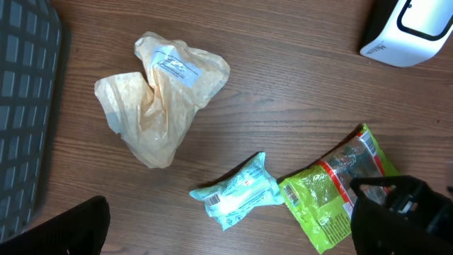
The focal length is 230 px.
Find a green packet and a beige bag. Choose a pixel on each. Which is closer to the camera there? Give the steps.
Green packet: at (318, 195), depth ≈ 36.2 cm
Beige bag: at (150, 110), depth ≈ 30.4 cm
Comparison: 30.4 < 36.2
Closer: beige bag
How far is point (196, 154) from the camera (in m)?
0.373
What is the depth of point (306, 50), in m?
0.373
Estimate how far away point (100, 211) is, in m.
0.090
